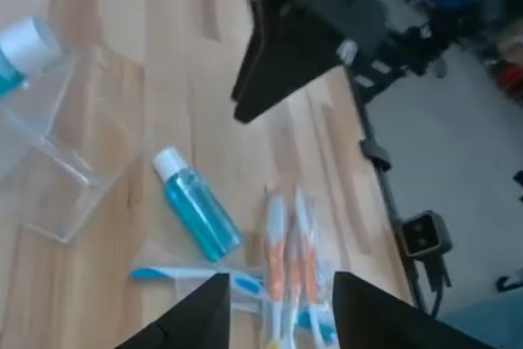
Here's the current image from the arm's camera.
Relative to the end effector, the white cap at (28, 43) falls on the left.
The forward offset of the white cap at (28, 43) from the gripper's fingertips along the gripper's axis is 0.109 metres.
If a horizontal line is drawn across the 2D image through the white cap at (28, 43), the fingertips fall below it.
